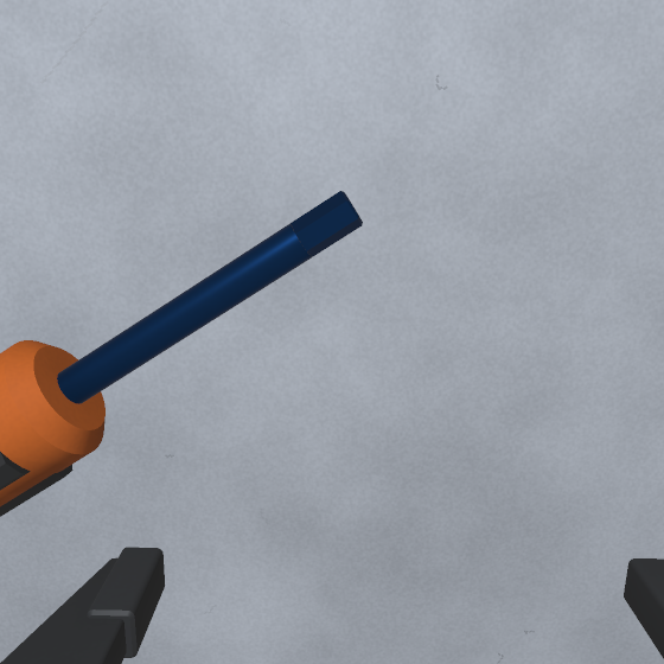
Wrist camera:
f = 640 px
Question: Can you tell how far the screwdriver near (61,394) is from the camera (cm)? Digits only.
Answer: 10.8

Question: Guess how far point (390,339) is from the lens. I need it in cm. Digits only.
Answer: 12.3

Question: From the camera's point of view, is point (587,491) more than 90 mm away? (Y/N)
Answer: Y.

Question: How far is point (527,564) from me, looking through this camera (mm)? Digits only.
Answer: 137

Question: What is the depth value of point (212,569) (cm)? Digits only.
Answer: 13.7

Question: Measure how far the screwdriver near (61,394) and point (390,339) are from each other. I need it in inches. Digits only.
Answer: 2.3

